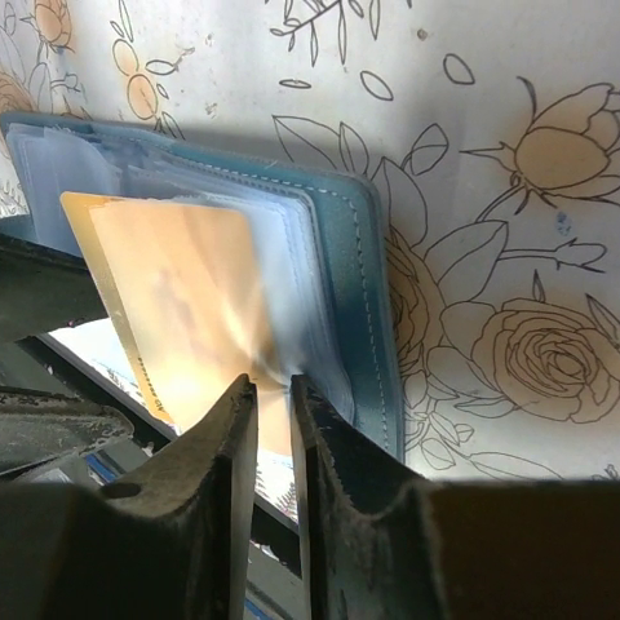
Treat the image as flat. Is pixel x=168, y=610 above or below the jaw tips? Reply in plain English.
Pixel x=168, y=610 appears below the jaw tips in the image.
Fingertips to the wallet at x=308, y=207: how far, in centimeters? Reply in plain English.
Straight-line range from the fingertips to the wallet at x=308, y=207: 5.7 cm.
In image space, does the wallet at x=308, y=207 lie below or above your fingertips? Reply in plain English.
In the picture, the wallet at x=308, y=207 is above the fingertips.
